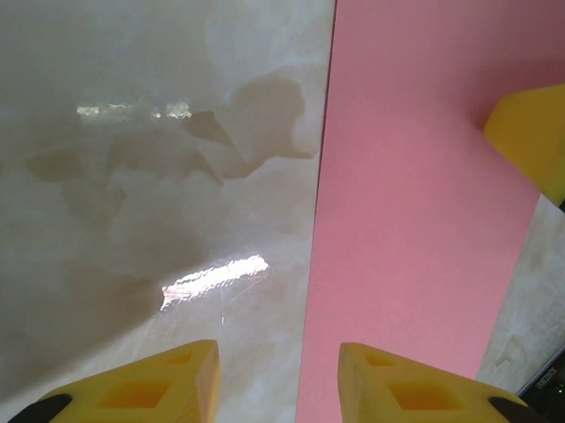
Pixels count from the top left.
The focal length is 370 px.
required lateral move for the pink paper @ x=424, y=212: right
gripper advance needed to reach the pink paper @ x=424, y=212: 87 millimetres
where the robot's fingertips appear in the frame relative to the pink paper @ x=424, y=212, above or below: below
